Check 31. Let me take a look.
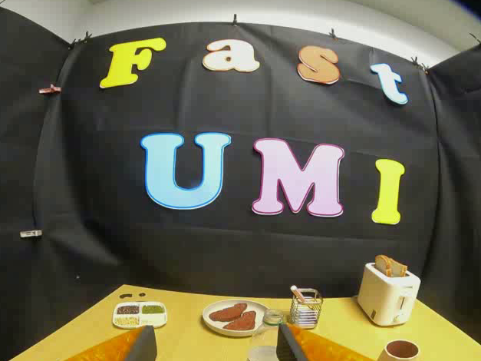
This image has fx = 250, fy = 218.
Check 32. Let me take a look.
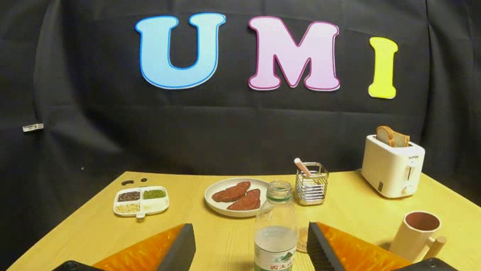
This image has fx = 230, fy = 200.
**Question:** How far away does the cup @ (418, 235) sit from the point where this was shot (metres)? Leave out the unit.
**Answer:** 0.261

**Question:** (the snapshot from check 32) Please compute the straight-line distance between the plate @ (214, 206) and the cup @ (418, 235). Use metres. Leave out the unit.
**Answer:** 0.475

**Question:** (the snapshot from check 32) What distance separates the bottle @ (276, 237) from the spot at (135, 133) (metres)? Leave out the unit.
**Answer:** 0.687

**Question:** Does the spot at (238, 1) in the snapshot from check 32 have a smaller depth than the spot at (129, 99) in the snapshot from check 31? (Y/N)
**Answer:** Y

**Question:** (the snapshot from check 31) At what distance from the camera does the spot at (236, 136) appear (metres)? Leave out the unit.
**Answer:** 0.906

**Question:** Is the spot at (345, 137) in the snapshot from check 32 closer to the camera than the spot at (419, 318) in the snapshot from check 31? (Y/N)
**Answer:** N

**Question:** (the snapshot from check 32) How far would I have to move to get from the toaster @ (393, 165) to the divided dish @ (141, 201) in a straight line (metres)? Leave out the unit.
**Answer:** 0.683

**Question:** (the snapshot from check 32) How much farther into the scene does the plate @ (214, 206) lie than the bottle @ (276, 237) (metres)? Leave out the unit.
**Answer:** 0.326

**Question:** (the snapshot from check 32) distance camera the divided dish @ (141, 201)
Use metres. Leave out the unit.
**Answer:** 0.554

